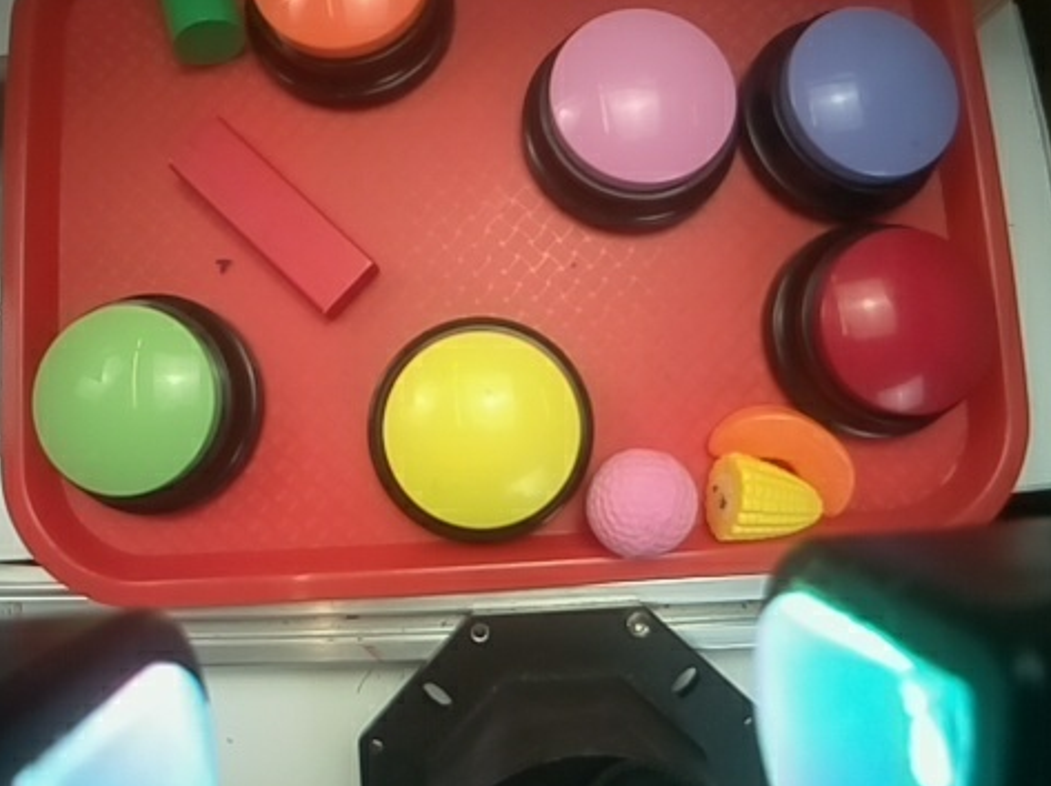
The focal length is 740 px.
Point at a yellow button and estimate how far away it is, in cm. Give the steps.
Location: (481, 429)
Opposite edges: (479, 320), (479, 540)
Span in the image = 540 − 320 = 220 px
Real span ≈ 8.3 cm
Distance from the camera = focal length × real span / span in the image = 740 × 8.3 / 220 = 27.9 cm
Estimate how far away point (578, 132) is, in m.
0.279
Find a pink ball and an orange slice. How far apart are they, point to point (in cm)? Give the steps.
Pink ball: pixel (643, 500), depth ≈ 27.7 cm
Orange slice: pixel (787, 447), depth ≈ 28.9 cm
Difference in the image plane ≈ 6.3 cm
Depth difference = 28.9 − 27.7 = 1.2 cm
Straight-line distance = √(difference in the image plane² + depth difference²) = √(6.3² + 1.2²) = 6.4 cm
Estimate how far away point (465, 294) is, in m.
0.304
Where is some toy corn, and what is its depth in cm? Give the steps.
Location: (761, 496)
Opposite edges: (704, 499), (817, 492)
Span in the image = √((817 − 704)² + (499 − 492)²) = 113 px
Real span ≈ 4.4 cm
Distance from the camera = focal length × real span / span in the image = 740 × 4.4 / 113 = 28.8 cm
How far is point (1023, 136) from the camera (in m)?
0.331
